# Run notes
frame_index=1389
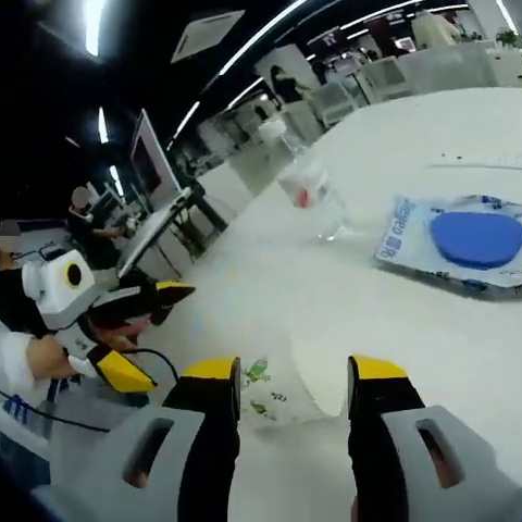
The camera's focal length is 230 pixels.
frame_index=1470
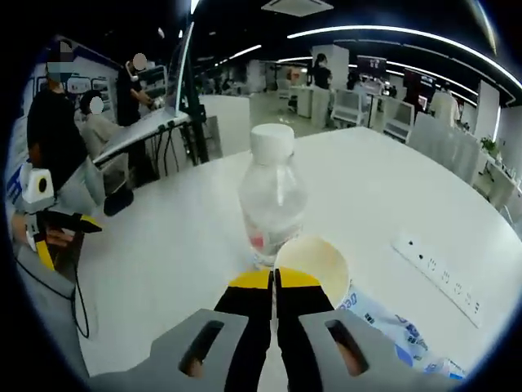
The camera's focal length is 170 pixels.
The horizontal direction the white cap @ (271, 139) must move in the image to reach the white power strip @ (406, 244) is right.
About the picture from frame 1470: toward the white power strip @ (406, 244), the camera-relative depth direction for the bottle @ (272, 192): farther
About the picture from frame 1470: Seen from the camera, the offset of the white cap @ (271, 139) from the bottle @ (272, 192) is 0 centimeters left, 3 centimeters up and 2 centimeters back.
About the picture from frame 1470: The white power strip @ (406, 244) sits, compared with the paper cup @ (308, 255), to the right in the photo.
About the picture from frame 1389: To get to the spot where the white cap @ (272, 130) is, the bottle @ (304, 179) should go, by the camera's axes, 4 centimeters left, 5 centimeters up and 2 centimeters back.
